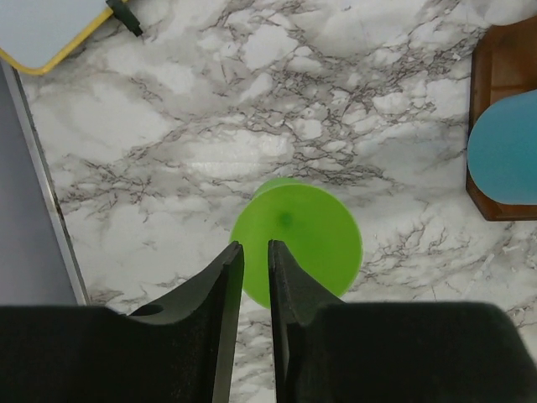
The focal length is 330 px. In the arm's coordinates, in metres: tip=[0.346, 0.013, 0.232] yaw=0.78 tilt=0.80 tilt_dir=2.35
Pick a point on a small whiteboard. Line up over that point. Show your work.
Small whiteboard: pixel (39, 29)
Spot straight below the gripper: (258, 228)
Error right in the picture: about -0.205 m
Error up in the picture: about 0.171 m
Picture right, in the arm's axes = (cos(yaw), sin(yaw)) = (cos(0.78), sin(0.78)) = (0.711, 0.703)
Picture up, in the arm's axes = (-sin(yaw), cos(yaw)) = (-0.703, 0.711)
Move = error right * picture right + error up * picture up = -0.205 * (0.711, 0.703) + 0.171 * (-0.703, 0.711) = (-0.266, -0.023) m
New position = tip + move = (0.346, 0.013) + (-0.266, -0.023) = (0.080, -0.010) m
Distance to move = sqrt((-0.266)^2 + (-0.023)^2) = 0.267 m
Lined up to begin with (within 0.02 m)? 0.267 >= 0.02, so no
